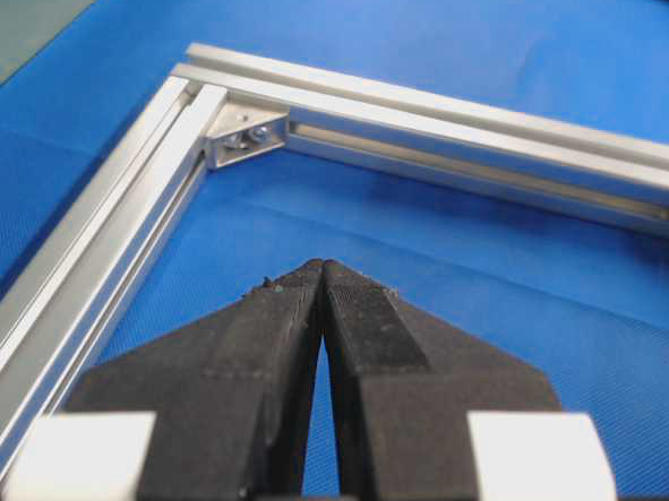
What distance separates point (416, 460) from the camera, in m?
~0.063 m
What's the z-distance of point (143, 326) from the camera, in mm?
~271 mm
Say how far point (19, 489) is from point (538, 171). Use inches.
~11.3 in
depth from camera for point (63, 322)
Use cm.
~24.5 cm
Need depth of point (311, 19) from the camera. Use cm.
~42.3 cm
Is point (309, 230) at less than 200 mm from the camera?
No
